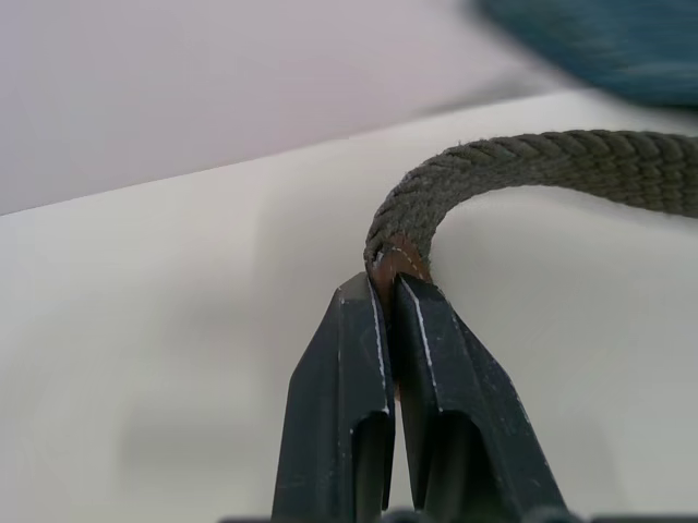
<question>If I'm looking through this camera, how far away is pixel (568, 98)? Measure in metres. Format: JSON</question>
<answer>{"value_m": 0.155}</answer>
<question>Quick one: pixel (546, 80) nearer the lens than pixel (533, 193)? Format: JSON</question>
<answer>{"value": false}</answer>
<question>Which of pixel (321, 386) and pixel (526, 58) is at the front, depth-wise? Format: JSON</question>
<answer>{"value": "pixel (321, 386)"}</answer>
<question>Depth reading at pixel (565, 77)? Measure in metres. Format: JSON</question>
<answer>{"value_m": 0.161}</answer>
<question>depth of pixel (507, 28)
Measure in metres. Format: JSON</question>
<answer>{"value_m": 0.171}</answer>
